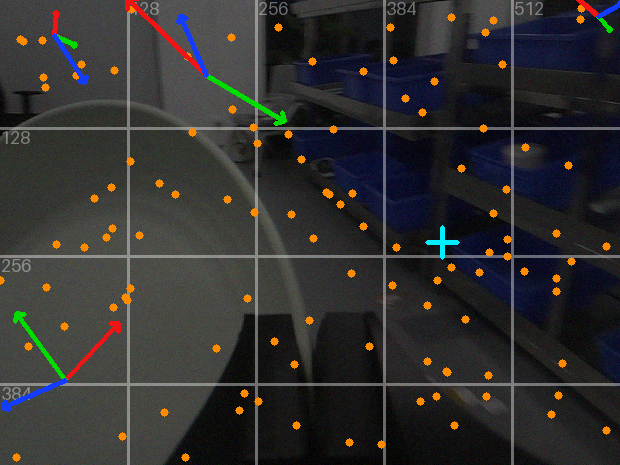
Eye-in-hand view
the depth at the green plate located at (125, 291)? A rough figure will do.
178 mm
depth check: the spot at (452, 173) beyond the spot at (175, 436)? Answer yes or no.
yes
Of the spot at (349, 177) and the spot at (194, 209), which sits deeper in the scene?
the spot at (349, 177)
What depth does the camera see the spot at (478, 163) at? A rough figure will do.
1855 mm
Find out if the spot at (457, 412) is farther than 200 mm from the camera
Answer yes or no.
no
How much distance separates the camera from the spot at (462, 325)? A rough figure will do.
1988 mm
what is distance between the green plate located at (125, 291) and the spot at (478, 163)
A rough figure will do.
1840 mm
